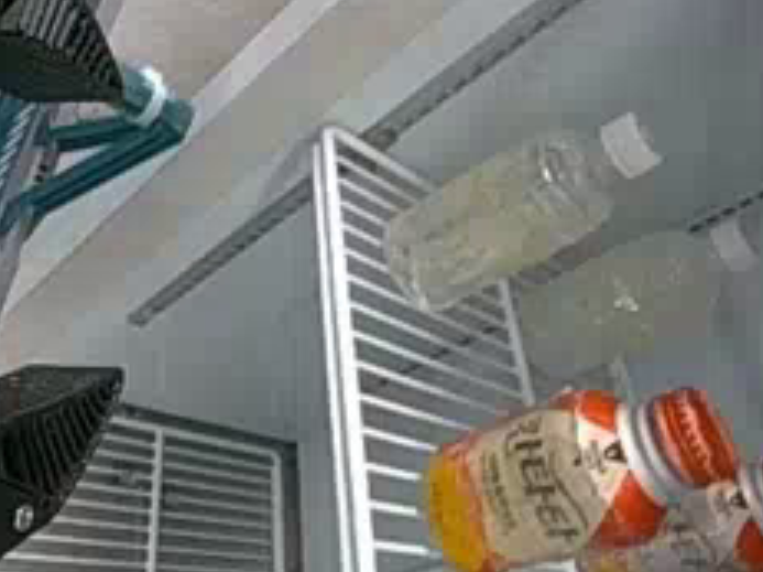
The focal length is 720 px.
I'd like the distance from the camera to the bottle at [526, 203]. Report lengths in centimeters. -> The z-distance from the camera to the bottle at [526, 203] is 36.5 cm.
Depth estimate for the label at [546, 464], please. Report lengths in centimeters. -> The label at [546, 464] is at a depth of 29.3 cm.
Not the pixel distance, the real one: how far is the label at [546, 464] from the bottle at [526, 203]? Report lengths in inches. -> In the real scene, the label at [546, 464] and the bottle at [526, 203] are separated by 5.2 in, point to point.
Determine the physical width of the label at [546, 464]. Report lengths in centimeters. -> The label at [546, 464] is approximately 6.1 cm in width.
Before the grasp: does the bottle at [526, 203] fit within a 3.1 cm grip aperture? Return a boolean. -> False
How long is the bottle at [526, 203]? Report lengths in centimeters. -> The longest visible dimension of the bottle at [526, 203] is 15.2 cm.
